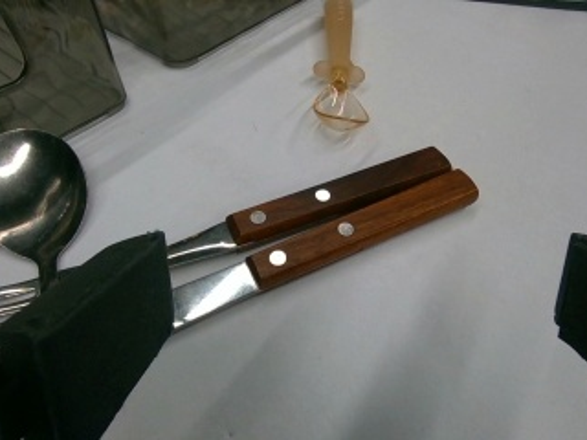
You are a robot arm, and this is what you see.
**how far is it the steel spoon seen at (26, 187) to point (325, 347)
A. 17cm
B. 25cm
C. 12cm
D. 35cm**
C

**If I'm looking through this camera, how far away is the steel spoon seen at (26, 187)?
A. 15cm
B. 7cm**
A

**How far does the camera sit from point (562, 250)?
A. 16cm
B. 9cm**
A

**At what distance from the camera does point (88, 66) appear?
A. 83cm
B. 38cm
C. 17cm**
C

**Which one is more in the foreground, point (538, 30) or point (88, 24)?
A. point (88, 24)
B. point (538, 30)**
A

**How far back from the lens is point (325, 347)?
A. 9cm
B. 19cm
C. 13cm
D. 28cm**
C

